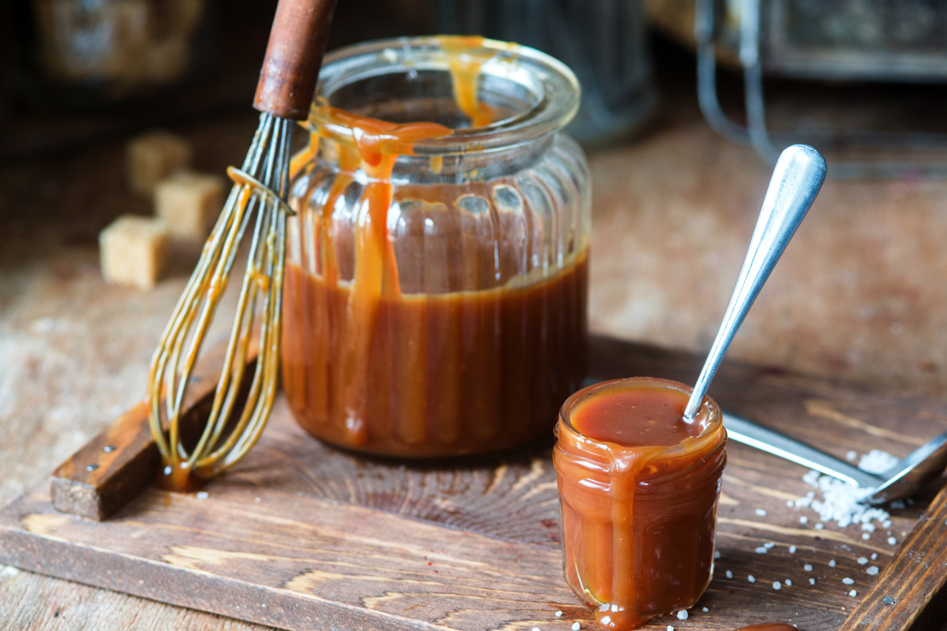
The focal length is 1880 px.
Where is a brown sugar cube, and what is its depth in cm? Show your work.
Position in the image: (133, 251)
Endpoints: (119, 284), (147, 218)
Apparent span = sqrt((147 - 119)^2 + (284 - 218)^2) = 72 px
Actual span: about 3.1 cm
Depth = focal length * actual span / apparent span = 1880 * 3.1 / 72 = 80.9 cm
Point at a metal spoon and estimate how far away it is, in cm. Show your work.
Position in the image: (764, 248)
Endpoints: (685, 420), (810, 147)
Apparent span = sqrt((810 - 685)^2 + (420 - 147)^2) = 300 px
Actual span: about 8.6 cm
Depth = focal length * actual span / apparent span = 1880 * 8.6 / 300 = 53.9 cm
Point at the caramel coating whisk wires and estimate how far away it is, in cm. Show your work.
Position in the image: (253, 307)
Endpoints: (185, 479), (277, 116)
Apparent span = sqrt((277 - 185)^2 + (479 - 116)^2) = 374 px
Actual span: about 12.2 cm
Depth = focal length * actual span / apparent span = 1880 * 12.2 / 374 = 61.3 cm
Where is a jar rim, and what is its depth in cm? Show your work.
Position in the image: (436, 58)
Endpoints: (318, 73), (578, 98)
Apparent span = sqrt((578 - 318)^2 + (98 - 73)^2) = 261 px
Actual span: about 8.9 cm
Depth = focal length * actual span / apparent span = 1880 * 8.9 / 261 = 64.1 cm
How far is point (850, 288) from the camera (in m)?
0.828
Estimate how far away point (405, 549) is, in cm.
58.9
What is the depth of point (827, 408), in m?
0.672
